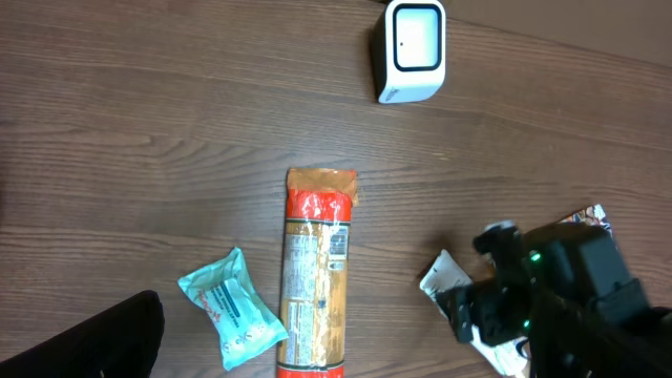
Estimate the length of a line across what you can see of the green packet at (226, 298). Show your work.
Real size ≈ 12.6 cm
Edges: (208, 265), (257, 354)
Size in pixels = √((257 - 208)² + (354 - 265)²) = 102 px
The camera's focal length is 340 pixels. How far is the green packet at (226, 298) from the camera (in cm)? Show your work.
Distance from the camera = focal length × real size / size in pixels = 340 × 12.6 / 102 = 42.0 cm
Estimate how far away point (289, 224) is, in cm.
45.4
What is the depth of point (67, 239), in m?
0.404
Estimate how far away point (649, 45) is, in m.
0.671
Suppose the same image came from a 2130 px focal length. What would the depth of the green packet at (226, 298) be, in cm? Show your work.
Distance from the camera = focal length × real size / size in pixels = 2130 × 12.6 / 102 = 263.1 cm
